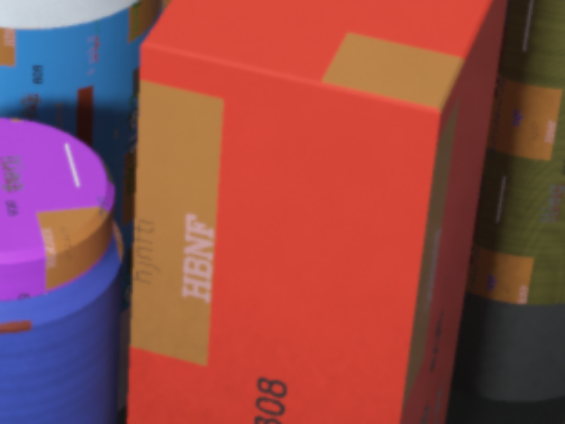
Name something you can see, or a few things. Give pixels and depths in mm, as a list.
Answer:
- box [302,266]: 554 mm

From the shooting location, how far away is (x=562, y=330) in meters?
0.730

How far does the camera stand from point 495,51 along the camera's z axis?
58.3 cm

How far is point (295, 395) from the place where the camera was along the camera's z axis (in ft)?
1.896

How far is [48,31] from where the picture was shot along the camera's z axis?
626mm

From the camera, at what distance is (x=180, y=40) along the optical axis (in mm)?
532

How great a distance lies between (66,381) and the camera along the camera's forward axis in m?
0.573

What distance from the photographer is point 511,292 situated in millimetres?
718
